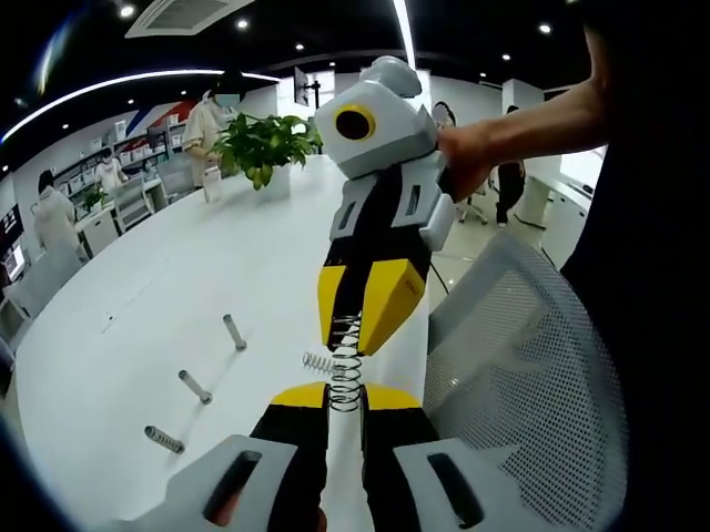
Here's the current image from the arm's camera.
### What's the camera's distance to the spot at pixel (340, 333)? Roughly is fine.
approximately 117 mm

### What's the camera's distance to the spot at pixel (534, 238)? Roughly is fine.
approximately 2415 mm

### What's the camera's distance to the spot at pixel (383, 395)? Roughly is fine.
approximately 91 mm

### What's the camera's distance to the spot at pixel (161, 370)? Roughly is fine.
approximately 233 mm

